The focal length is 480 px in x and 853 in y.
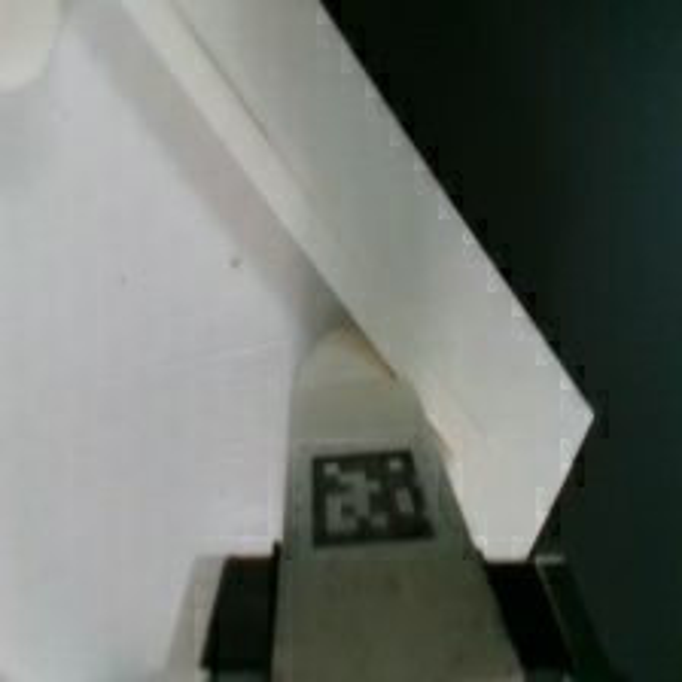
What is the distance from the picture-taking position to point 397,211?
0.369 feet

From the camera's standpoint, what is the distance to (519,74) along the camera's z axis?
0.138 metres

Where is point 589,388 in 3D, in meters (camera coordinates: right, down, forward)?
(0.077, 0.009, 0.154)

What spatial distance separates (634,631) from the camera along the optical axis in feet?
0.551

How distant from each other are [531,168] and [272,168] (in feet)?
0.258

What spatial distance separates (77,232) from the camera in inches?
5.25

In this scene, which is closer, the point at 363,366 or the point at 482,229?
the point at 363,366

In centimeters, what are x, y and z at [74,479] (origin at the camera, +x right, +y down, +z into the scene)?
(-8.1, 2.4, 14.4)

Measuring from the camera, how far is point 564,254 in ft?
0.481

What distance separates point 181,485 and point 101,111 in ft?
0.209

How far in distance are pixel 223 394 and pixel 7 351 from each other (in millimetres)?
61

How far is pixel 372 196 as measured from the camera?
0.112m

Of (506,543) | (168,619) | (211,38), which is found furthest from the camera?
(168,619)

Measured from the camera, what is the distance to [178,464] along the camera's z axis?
0.145m

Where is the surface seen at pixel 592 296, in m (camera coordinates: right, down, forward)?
(0.076, -0.007, 0.149)

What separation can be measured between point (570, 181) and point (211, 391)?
0.112 metres

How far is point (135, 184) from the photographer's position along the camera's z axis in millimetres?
133

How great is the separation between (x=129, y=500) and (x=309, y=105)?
0.089 m

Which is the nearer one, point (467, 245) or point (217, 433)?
point (467, 245)

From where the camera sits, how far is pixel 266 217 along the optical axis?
0.447 feet

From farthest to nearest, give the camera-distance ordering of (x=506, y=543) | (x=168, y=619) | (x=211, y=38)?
(x=168, y=619), (x=506, y=543), (x=211, y=38)
